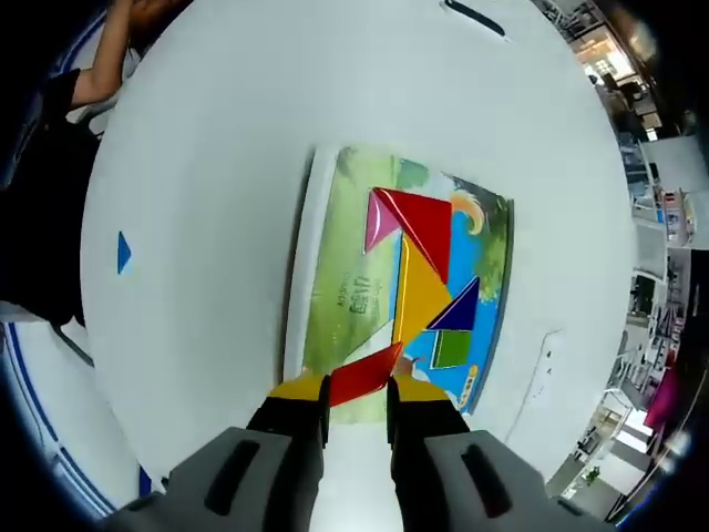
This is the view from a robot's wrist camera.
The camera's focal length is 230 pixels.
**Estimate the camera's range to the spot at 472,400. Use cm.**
~17.0 cm

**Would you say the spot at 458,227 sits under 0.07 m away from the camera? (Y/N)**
N

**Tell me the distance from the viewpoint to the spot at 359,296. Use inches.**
~5.9 in

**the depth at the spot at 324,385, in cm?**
~9.4 cm

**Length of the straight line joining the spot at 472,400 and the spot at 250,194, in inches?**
~10.0 in

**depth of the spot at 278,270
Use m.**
~0.162 m

